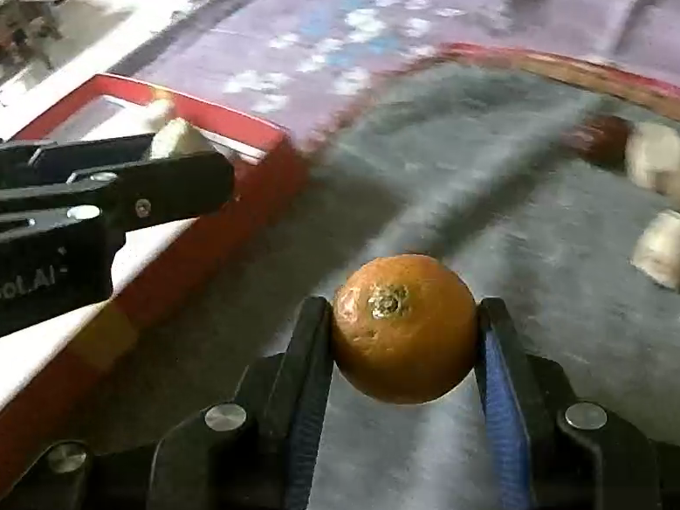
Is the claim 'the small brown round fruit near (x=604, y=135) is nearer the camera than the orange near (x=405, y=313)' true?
no

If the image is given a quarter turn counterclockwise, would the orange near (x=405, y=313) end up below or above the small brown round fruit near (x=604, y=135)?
below

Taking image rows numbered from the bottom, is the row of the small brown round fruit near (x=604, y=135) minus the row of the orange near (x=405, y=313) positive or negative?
positive

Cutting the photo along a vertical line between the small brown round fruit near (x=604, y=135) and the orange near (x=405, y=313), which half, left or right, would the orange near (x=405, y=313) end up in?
left

